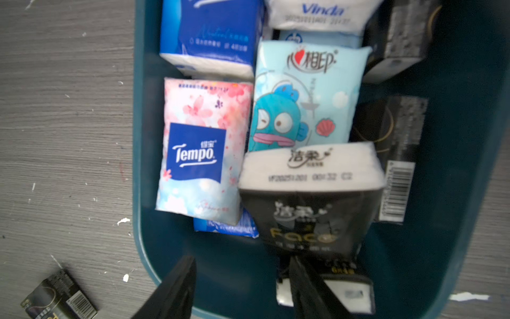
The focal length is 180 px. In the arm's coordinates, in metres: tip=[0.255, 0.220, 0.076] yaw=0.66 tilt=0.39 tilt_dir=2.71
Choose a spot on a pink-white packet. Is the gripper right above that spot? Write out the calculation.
Pink-white packet: at (198, 154)
Spot straight below the gripper: (261, 212)
Error right in the picture ≈ -0.027 m
Error up in the picture ≈ 0.053 m
Picture right, in the arm's axes = (cos(yaw), sin(yaw)) = (cos(0.66), sin(0.66)) = (0.790, 0.613)
Picture up, in the arm's axes = (-sin(yaw), cos(yaw)) = (-0.613, 0.790)
Move = error right * picture right + error up * picture up = -0.027 * (0.790, 0.613) + 0.053 * (-0.613, 0.790) = (-0.054, 0.025) m
Goal = tip + move = (0.255, 0.220) + (-0.054, 0.025) = (0.201, 0.245) m
Distance to move = sqrt((-0.054)^2 + 0.025^2) = 0.060 m
Lined up (within 0.02 m)? 0.060 >= 0.02, so no
